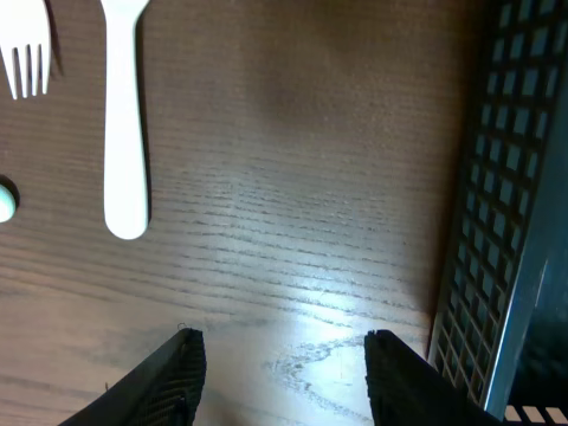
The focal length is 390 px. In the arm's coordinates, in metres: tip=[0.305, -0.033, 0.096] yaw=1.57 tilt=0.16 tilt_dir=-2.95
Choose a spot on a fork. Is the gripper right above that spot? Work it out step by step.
Fork: pixel (26, 47)
Where the gripper would land: (284, 217)
Error right in the picture ≈ -0.120 m
Error up in the picture ≈ 0.081 m
Picture right, in the arm's axes = (cos(yaw), sin(yaw)) = (cos(1.57), sin(1.57)) = (0.001, 1.000)
Picture up, in the arm's axes = (-sin(yaw), cos(yaw)) = (-1.000, 0.001)
Move = error right × picture right + error up × picture up = -0.120 × (0.001, 1.000) + 0.081 × (-1.000, 0.001) = (-0.081, -0.120) m
New position = tip + move = (0.305, -0.033) + (-0.081, -0.120) = (0.224, -0.153) m
Length of the move = √((-0.081)² + (-0.120)²) = 0.145 m
Lined up (within 0.02 m)? 0.145 ≥ 0.02, so no
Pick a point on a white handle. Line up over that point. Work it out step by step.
White handle: pixel (123, 118)
Where the gripper would land: (284, 217)
Error right in the picture ≈ -0.077 m
Error up in the picture ≈ 0.050 m
Picture right, in the arm's axes = (cos(yaw), sin(yaw)) = (cos(1.57), sin(1.57)) = (0.001, 1.000)
Picture up, in the arm's axes = (-sin(yaw), cos(yaw)) = (-1.000, 0.001)
Move = error right × picture right + error up × picture up = -0.077 × (0.001, 1.000) + 0.050 × (-1.000, 0.001) = (-0.050, -0.077) m
New position = tip + move = (0.305, -0.033) + (-0.050, -0.077) = (0.255, -0.110) m
Length of the move = √((-0.050)² + (-0.077)²) = 0.092 m
Lined up already (within 0.02 m)? 0.092 ≥ 0.02, so no
